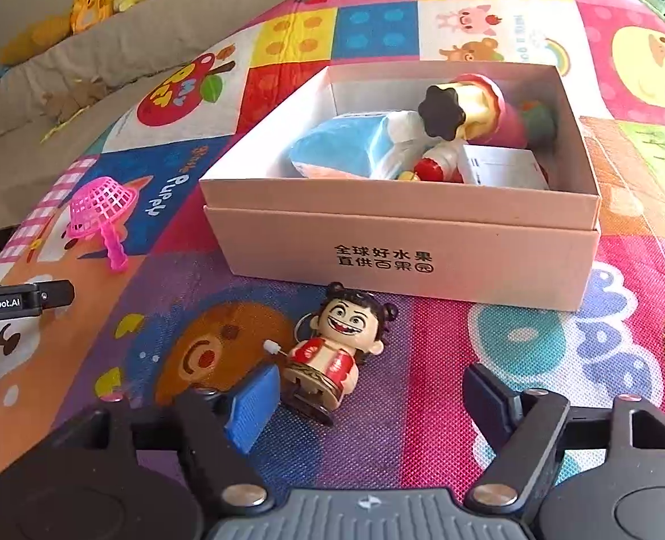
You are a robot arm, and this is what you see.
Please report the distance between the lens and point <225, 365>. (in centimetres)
about 21.1 cm
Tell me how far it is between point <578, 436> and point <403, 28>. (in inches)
about 18.7 in
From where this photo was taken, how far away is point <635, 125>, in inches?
about 12.8 in
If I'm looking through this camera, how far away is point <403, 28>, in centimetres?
about 43.1 cm
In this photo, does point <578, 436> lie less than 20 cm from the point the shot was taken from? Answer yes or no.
yes
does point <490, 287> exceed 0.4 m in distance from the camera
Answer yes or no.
no
